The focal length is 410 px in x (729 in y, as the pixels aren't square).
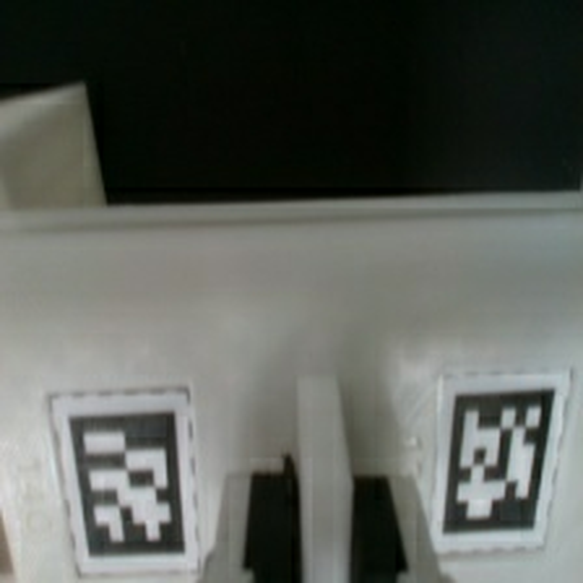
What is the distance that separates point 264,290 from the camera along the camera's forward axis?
0.08 m

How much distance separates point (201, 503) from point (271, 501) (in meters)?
0.02

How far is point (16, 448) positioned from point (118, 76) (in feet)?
0.23

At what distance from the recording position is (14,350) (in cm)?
7.6

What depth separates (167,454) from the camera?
82 mm

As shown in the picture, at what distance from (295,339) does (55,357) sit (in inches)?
1.75

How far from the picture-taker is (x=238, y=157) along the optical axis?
0.13 m

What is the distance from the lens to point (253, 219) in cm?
7.4

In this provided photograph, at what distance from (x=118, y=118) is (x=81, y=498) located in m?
0.07

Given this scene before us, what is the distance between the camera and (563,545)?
0.09m

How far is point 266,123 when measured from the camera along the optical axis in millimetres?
132

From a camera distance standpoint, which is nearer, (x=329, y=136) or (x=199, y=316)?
(x=199, y=316)

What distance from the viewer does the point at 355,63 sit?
0.426 feet

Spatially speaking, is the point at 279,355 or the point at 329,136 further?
the point at 329,136

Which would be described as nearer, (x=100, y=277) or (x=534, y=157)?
(x=100, y=277)

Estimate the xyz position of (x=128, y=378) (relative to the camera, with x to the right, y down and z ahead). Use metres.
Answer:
(-0.032, 0.010, 0.078)

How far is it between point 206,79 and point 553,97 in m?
0.11

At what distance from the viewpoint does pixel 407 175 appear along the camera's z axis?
13.9 centimetres

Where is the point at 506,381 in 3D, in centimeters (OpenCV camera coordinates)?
(4.1, 1.0, 8.1)

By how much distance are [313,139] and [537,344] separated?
7.6 centimetres

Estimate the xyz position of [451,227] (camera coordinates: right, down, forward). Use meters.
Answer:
(0.028, -0.006, 0.075)
